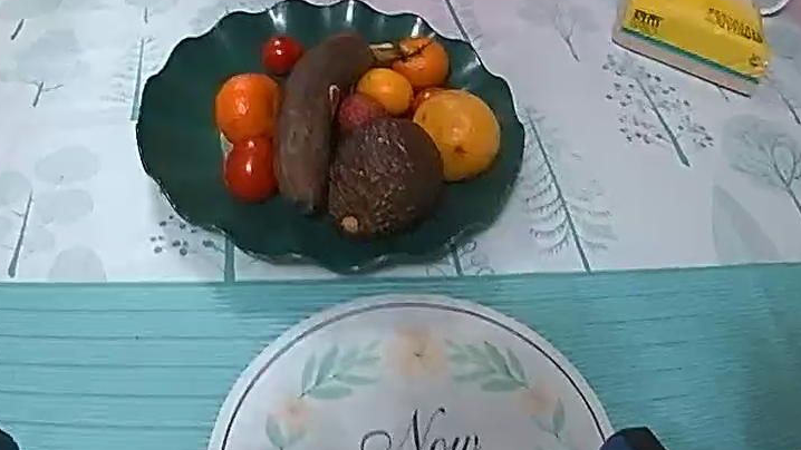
Prompt: Compared with the avocado, is the dark green scalloped plate near [183, 174] further right or left in the photo?
Response: left

Prompt: If the robot picked up the dark green scalloped plate near [183, 174], would it need to carry it left or right to reach the yellow tissue pack?
Response: right

Prompt: If the robot picked up the dark green scalloped plate near [183, 174], which horizontal direction would it need to carry it to reach the long brown sweet potato?
Response: right

Prompt: Is the avocado too wide relative to a 3.3cm gripper opening?
Response: yes

Prompt: Vertically in the image, from the yellow tissue pack to the dark green scalloped plate near [183, 174]: up or down?
Response: down

Prompt: Compared to the yellow tissue pack, is the long brown sweet potato down or up on screen?
Response: down

Prompt: Moving the yellow tissue pack toward the avocado: up or down, as seen in the picture?
Response: down

